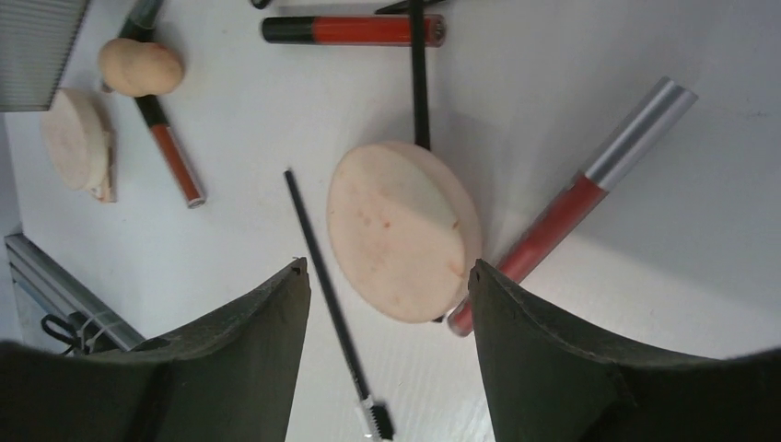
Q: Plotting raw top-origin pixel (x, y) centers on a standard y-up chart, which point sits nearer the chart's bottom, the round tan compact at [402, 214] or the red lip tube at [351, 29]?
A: the red lip tube
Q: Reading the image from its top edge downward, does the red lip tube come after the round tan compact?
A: no
